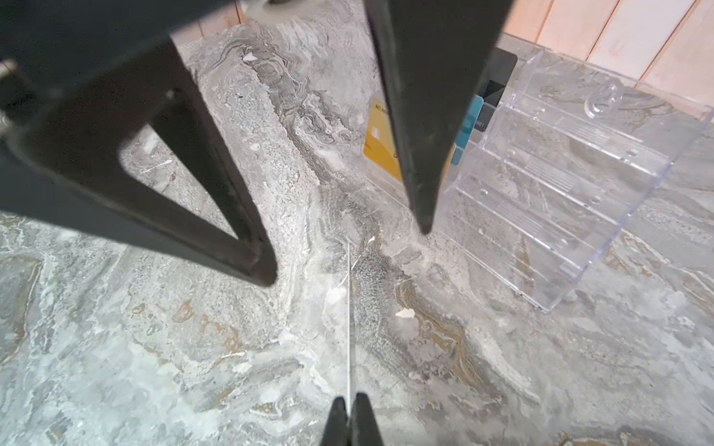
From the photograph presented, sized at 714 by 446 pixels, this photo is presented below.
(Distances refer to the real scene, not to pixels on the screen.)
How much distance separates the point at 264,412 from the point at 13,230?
27.4cm

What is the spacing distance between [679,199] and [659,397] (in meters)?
0.173

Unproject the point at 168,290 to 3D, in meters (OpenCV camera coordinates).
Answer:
(-0.140, 0.047, 0.235)

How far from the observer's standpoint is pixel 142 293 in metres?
0.234

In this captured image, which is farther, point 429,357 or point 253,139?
point 253,139

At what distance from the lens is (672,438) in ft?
0.591

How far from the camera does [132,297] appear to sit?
0.231 metres

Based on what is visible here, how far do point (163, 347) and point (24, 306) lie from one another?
0.119 meters

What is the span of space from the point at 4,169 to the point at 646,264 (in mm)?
333

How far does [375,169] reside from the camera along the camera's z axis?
0.306m

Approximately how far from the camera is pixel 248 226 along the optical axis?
11.1 centimetres

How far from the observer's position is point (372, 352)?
0.207 m

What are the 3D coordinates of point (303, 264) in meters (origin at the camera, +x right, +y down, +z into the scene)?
(-0.042, 0.030, 0.246)

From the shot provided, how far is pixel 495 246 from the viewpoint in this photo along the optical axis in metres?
0.252

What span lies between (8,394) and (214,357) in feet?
0.419

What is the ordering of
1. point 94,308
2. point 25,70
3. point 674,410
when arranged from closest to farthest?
1. point 25,70
2. point 674,410
3. point 94,308

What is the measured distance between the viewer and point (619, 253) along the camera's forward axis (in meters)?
0.249

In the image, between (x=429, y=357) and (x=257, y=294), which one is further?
(x=257, y=294)

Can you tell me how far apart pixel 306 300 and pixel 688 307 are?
25.9 centimetres

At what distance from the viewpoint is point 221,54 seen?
44.4 cm

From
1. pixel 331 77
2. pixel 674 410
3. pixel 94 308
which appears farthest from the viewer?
pixel 331 77

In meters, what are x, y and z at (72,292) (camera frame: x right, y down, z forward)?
(-0.213, 0.049, 0.235)

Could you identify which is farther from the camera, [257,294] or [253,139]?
[253,139]
